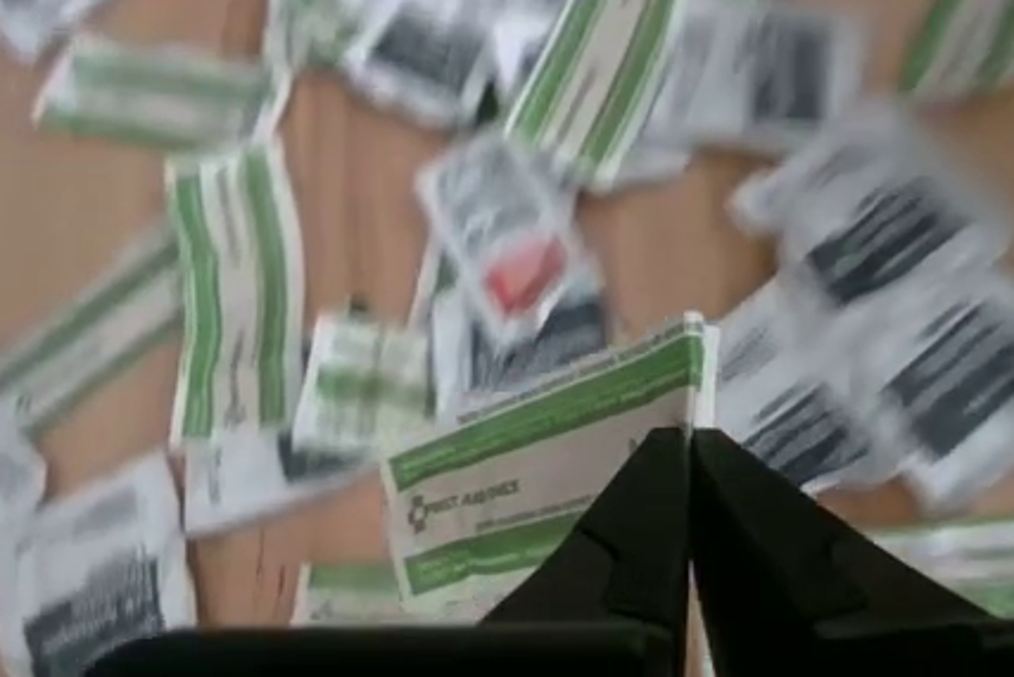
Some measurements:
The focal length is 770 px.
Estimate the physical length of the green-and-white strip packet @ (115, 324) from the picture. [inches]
2.3 inches
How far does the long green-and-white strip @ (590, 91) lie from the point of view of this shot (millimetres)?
211 millimetres
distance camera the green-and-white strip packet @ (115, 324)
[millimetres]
215 millimetres
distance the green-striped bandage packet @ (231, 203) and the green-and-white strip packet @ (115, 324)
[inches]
1.8 inches
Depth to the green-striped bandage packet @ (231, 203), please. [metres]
0.221 metres
